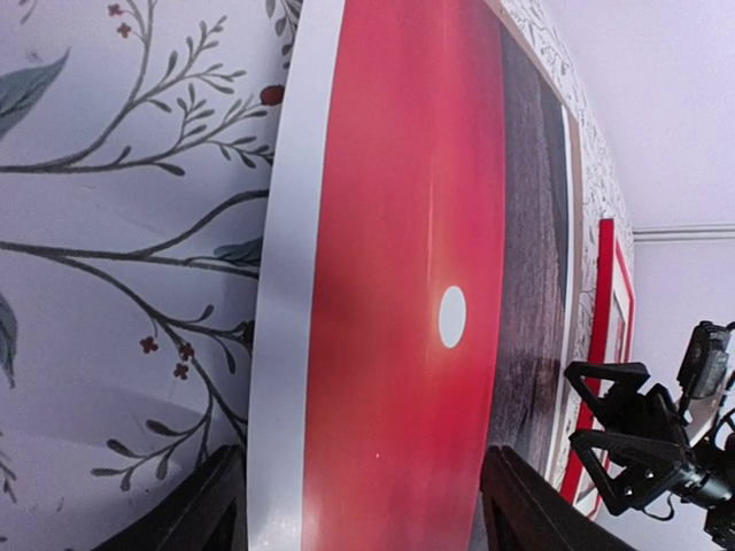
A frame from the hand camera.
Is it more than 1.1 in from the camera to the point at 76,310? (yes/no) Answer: yes
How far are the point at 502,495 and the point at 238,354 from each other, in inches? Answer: Close to 3 in.
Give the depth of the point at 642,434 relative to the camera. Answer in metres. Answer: It's about 0.24 m away.
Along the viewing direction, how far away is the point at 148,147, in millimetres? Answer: It's about 80 mm away.
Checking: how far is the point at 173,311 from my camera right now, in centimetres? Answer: Roughly 9 cm from the viewpoint.
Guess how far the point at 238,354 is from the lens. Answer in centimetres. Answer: About 10 cm from the camera.
